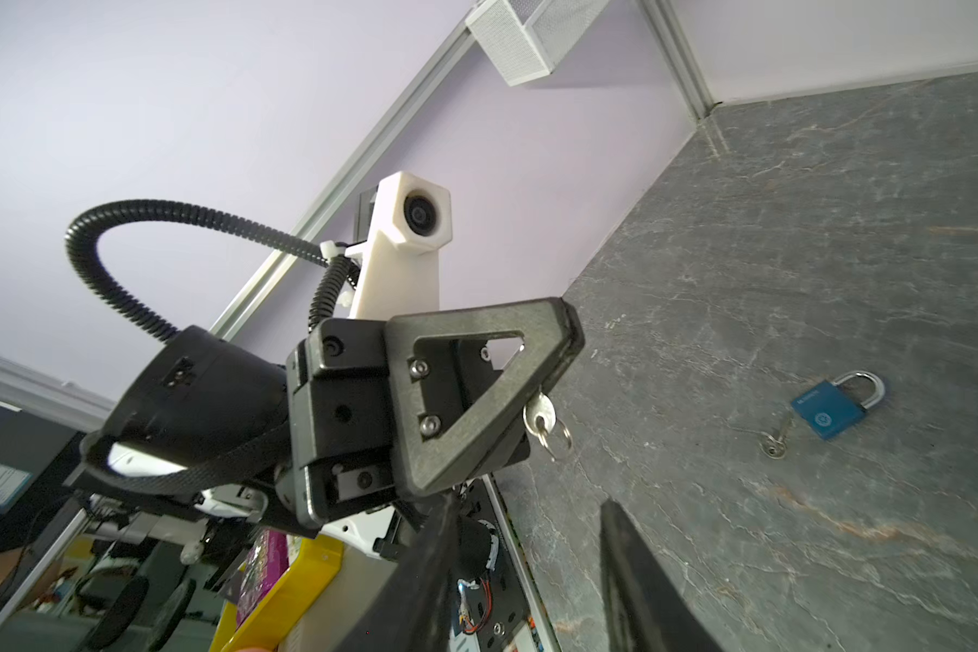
does the gripper need to shift right to line up with the blue padlock
yes
how much further forward from the fingertips to the blue padlock
Give it in metres.
0.178 m
